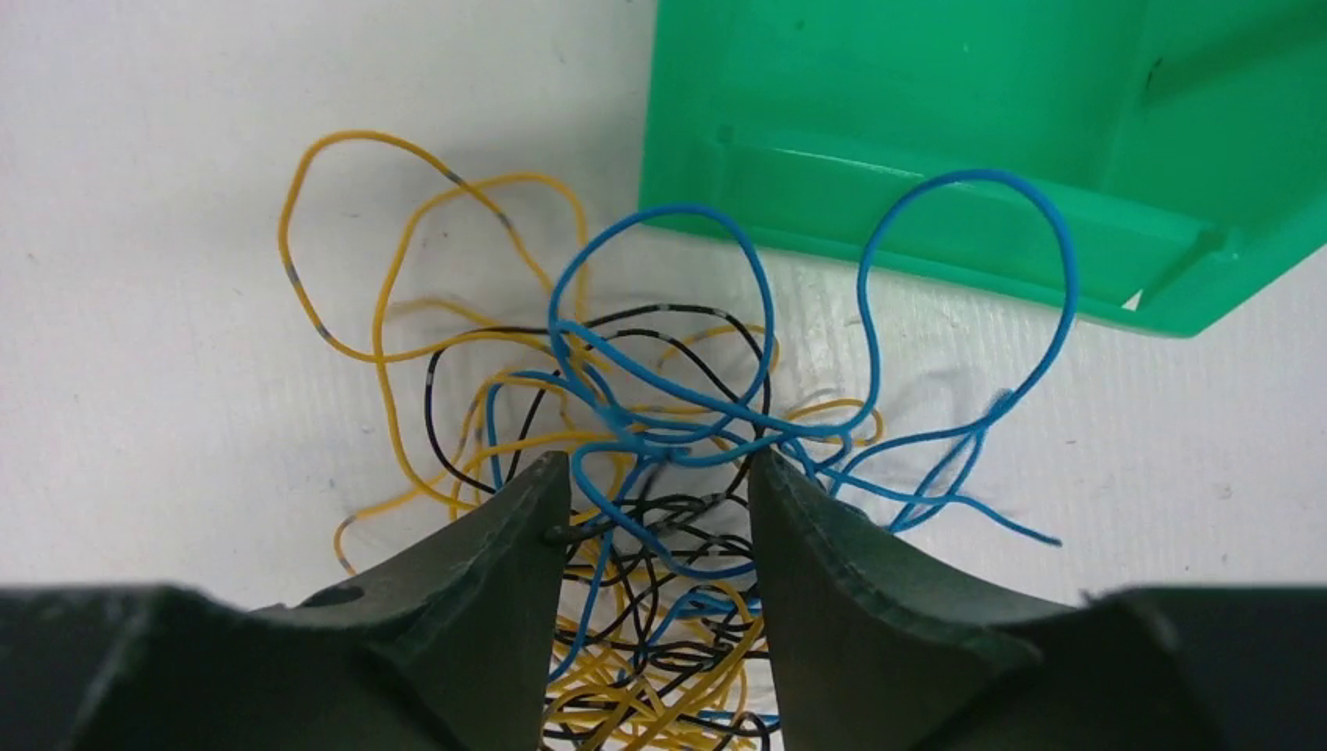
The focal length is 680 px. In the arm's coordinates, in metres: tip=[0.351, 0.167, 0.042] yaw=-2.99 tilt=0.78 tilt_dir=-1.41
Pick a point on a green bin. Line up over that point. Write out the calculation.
Green bin: at (970, 110)
Going straight down, the gripper lands at: (661, 443)
Gap right in the image ≈ 0.077 m
Gap up in the image ≈ 0.082 m
Image right, in the arm's axes = (cos(yaw), sin(yaw)) = (cos(-2.99), sin(-2.99)) = (-0.989, -0.151)
Image up, in the arm's axes = (-sin(yaw), cos(yaw)) = (0.151, -0.989)
Move = gap right × image right + gap up × image up = 0.077 × (-0.989, -0.151) + 0.082 × (0.151, -0.989) = (-0.064, -0.093) m
Goal = tip + move = (0.351, 0.167) + (-0.064, -0.093) = (0.287, 0.074) m
Length of the move = √((-0.064)² + (-0.093)²) = 0.113 m
Lined up before moving (within 0.02 m)? 0.113 ≥ 0.02, so no
